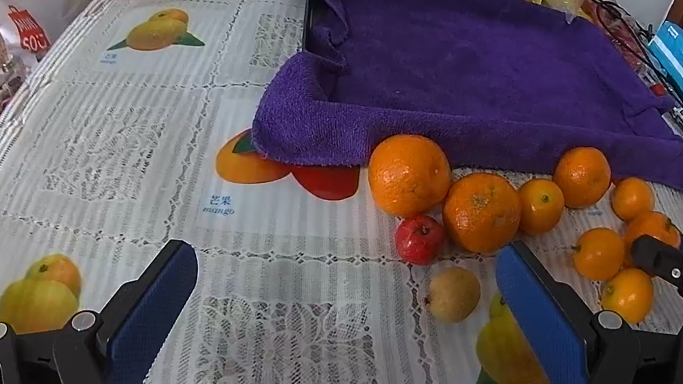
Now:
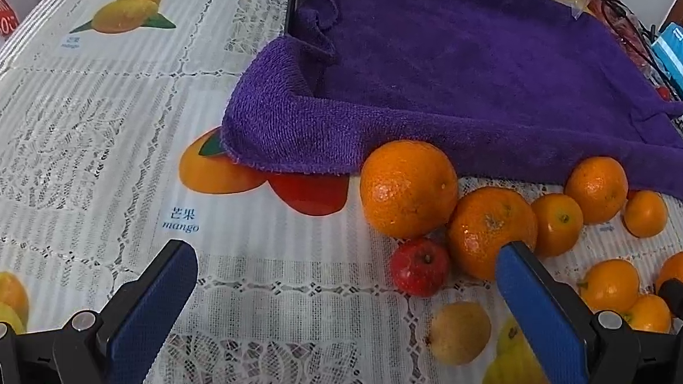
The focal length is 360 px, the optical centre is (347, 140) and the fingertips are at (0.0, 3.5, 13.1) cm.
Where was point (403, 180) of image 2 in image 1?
[402, 165]
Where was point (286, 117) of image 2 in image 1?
[306, 118]
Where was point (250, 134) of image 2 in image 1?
[276, 134]
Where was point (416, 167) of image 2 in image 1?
[413, 156]
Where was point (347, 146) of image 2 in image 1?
[356, 141]
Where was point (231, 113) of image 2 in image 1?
[259, 117]
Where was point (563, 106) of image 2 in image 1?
[558, 104]
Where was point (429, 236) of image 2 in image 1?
[426, 213]
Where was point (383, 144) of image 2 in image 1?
[386, 138]
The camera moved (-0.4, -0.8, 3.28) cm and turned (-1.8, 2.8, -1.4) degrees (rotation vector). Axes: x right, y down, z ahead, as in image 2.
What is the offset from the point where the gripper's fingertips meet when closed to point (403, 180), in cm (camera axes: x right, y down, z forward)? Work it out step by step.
Match in image 1: (402, 165)
Lens distortion: small
With the camera's turn undone = (402, 165) rotated by (1.8, -2.8, 1.4) degrees = (384, 155)
Parallax in y = 155 - 180 = -25 px
Pixels from centre = 155 - 140 = 15 px
Depth = (focal length * move down - pixels from centre * move ahead) / parallax = (360 * (-0.8) - 15 * 3.28) / (-25) = (-288 - 49.2) / (-25) = -337.2 / (-25) = 13.5 cm
Right of the camera = (x - centre x) * depth / focal length = (403 - 347) * 13.5 / 360 = 2.1 cm
Down from the camera = (y - centre y) * depth / focal length = (180 - 140) * 13.5 / 360 = 1.5 cm
Offset = (right, down, depth) - fingertips = (2.1, 1.5, 13.5) - (0.0, 3.5, 13.1) = (2.1, -2.0, 0.4) cm
Between the fingers? no
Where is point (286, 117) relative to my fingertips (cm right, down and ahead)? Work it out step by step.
Match in image 1: (306, 118)
Lens distortion: small
With the camera's turn undone = (306, 118) rotated by (1.8, -2.8, 1.4) degrees = (289, 105)
Parallax in y = 105 - 117 = -12 px
Pixels from centre = 105 - 140 = -35 px
Depth = (focal length * move down - pixels from centre * move ahead) / parallax = (360 * (-0.8) - (-35) * 3.28) / (-12) = (-288 - (-114.8)) / (-12) = -173.2 / (-12) = 14.4 cm
Right of the camera = (x - centre x) * depth / focal length = (286 - 347) * 14.4 / 360 = -2.4 cm
Down from the camera = (y - centre y) * depth / focal length = (117 - 140) * 14.4 / 360 = -0.9 cm
Offset = (right, down, depth) - fingertips = (-2.4, -0.9, 14.4) - (0.0, 3.5, 13.1) = (-2.4, -4.4, 1.3) cm
Between the fingers? no
